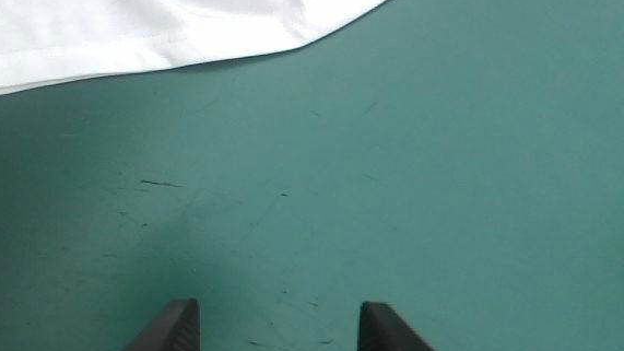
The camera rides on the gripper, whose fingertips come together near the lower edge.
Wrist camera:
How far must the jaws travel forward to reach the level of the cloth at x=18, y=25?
around 215 mm
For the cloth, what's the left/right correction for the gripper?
left 145 mm
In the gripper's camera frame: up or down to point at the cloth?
up
